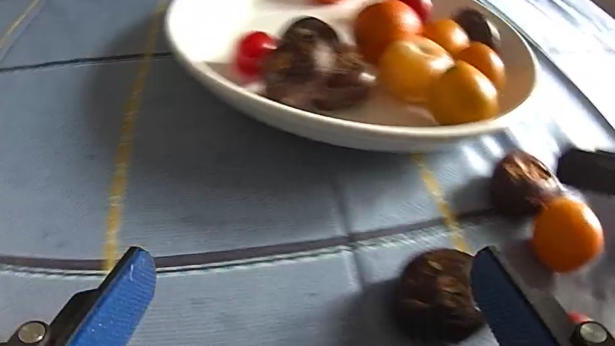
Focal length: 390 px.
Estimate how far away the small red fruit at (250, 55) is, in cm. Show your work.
Actual size ≈ 2.7 cm
Edges: (240, 72), (264, 33)
Size in pixels = sqrt((264 - 240)^2 + (72 - 33)^2) = 46 px
Depth = focal length * actual size / size in pixels = 390 * 2.7 / 46 = 22.9 cm
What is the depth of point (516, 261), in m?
0.164
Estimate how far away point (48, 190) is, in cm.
16.7
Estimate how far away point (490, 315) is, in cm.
9.0
